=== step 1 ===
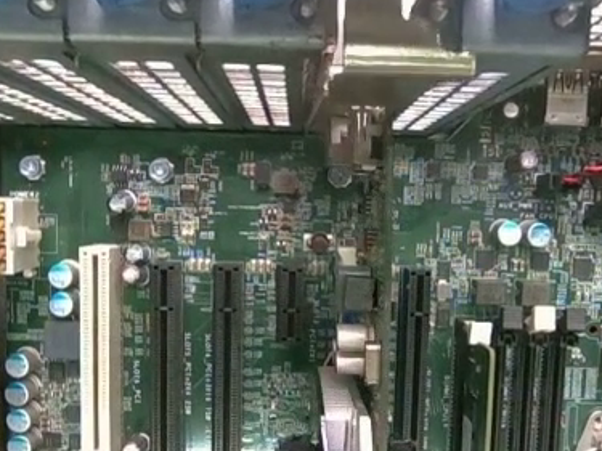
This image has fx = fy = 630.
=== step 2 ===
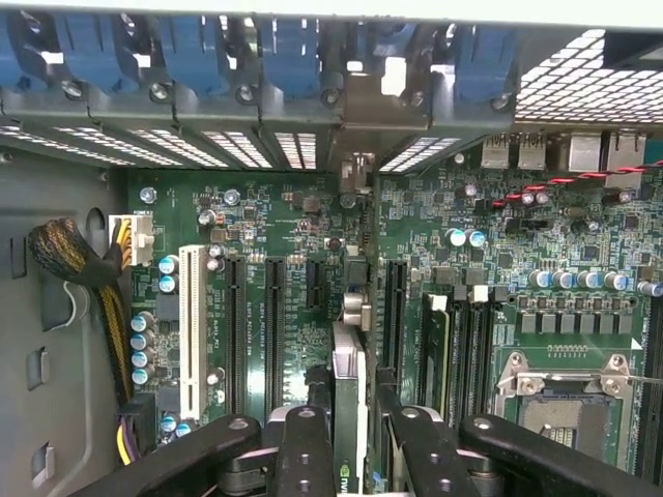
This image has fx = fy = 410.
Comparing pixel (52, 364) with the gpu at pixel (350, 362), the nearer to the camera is the gpu at pixel (350, 362).
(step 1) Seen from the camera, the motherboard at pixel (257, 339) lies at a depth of 20.9 centimetres.
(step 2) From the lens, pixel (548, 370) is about 21.7 centimetres away.
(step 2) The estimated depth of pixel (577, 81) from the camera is 11.7 centimetres.
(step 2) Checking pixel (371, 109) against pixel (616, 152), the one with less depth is pixel (371, 109).
